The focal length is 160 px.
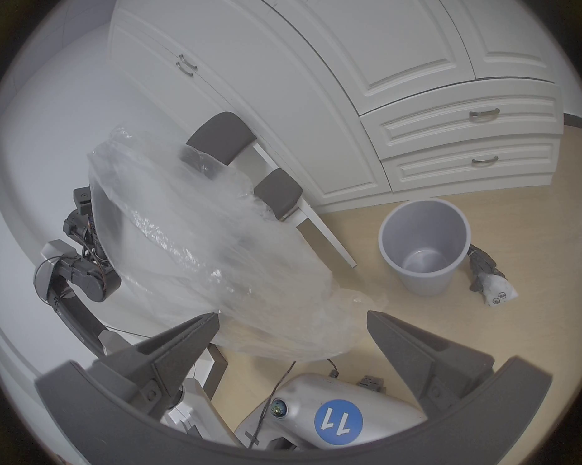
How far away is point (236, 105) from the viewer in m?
0.547

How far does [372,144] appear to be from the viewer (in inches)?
19.96

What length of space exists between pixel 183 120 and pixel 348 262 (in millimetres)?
1120

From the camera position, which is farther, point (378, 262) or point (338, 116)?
point (378, 262)

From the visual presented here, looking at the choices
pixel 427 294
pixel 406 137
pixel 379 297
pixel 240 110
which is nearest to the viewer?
pixel 427 294

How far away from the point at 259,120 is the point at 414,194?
2.430ft

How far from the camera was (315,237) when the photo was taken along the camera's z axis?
93.0cm

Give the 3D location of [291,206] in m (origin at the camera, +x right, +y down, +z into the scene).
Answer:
(0.002, -0.068, 0.419)

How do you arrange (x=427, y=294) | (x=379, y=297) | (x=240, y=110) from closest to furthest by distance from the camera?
(x=427, y=294) → (x=379, y=297) → (x=240, y=110)

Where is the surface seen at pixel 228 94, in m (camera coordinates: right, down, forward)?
(-0.250, -0.561, 0.507)

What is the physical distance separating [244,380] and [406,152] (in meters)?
1.203

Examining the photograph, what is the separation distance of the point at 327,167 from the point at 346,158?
0.099m

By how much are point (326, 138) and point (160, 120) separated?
0.959 m

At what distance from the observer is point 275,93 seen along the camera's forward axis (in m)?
0.467

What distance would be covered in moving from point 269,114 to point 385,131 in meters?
0.431

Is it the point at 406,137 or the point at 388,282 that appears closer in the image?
the point at 406,137

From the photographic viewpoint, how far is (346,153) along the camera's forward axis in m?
0.585

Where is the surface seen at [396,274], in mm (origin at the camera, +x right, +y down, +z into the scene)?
(389, 153, 523)

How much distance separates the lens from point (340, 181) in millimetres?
728

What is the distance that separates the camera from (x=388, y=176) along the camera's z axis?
58.7 centimetres

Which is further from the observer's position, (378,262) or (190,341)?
(378,262)

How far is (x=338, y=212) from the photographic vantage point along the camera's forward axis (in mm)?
923

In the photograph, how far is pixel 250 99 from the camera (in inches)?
20.09
